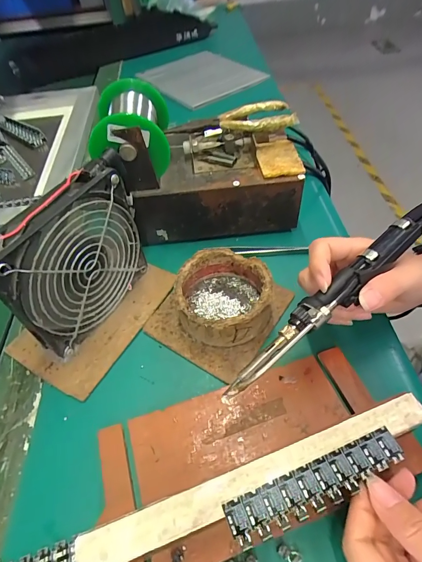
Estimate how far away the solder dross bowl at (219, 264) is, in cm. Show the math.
Opposite edges: (174, 295), (272, 295)
Actual size ≈ 8.7 cm
Apparent size = 272 - 174 = 98 px
Focal length ≈ 350 px
Depth = focal length * actual size / apparent size = 350 * 8.7 / 98 = 31.1 cm
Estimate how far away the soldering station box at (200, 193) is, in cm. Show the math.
Opposite edges: (132, 192), (304, 175)
Actual size ≈ 17.7 cm
Apparent size = sqrt((304 - 132)^2 + (192 - 175)^2) = 173 px
Depth = focal length * actual size / apparent size = 350 * 17.7 / 173 = 35.8 cm
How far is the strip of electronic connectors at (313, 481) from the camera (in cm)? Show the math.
Opposite edges: (230, 532), (402, 449)
Actual size ≈ 10.9 cm
Apparent size = sqrt((402 - 230)^2 + (532 - 449)^2) = 191 px
Depth = focal length * actual size / apparent size = 350 * 10.9 / 191 = 20.0 cm
